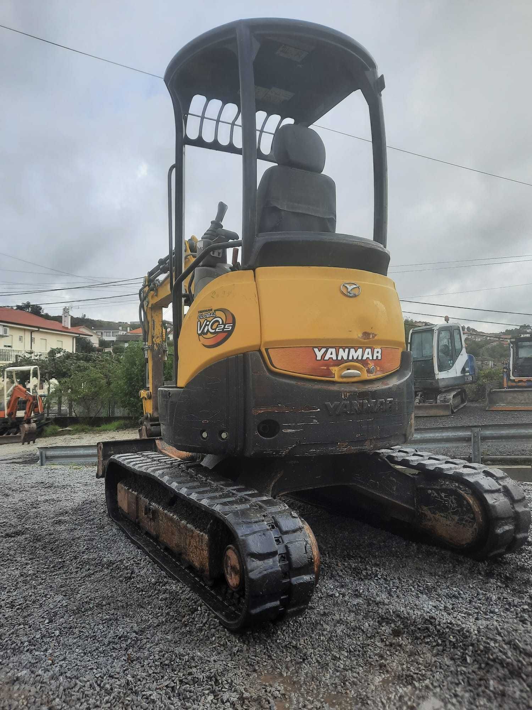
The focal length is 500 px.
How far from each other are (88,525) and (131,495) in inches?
30.3

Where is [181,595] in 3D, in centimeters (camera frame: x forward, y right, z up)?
(283, -48, -135)

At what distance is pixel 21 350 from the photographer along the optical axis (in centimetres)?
4181

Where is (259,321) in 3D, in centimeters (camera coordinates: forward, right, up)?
(264, -3, 17)

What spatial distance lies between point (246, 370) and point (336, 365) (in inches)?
19.5

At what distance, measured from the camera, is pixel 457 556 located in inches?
125

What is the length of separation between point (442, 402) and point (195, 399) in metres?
13.0

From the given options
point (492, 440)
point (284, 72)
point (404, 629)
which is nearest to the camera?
point (404, 629)

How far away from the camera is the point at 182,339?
320cm

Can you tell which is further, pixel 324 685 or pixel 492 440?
pixel 492 440

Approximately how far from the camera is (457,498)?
314cm

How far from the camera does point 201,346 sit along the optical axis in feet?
9.39

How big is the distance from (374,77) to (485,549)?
9.92 feet

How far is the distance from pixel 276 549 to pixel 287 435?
0.60 m

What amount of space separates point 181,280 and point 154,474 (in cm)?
126

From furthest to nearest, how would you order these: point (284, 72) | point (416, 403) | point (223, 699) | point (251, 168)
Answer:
point (416, 403), point (284, 72), point (251, 168), point (223, 699)

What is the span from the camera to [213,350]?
9.09 ft

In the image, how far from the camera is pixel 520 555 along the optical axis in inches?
126

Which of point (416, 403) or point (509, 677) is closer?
point (509, 677)

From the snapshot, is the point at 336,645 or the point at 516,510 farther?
the point at 516,510

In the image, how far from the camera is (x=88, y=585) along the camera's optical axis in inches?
119

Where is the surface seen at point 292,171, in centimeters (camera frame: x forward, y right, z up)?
(306, 16, 112)

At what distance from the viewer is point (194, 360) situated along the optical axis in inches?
115
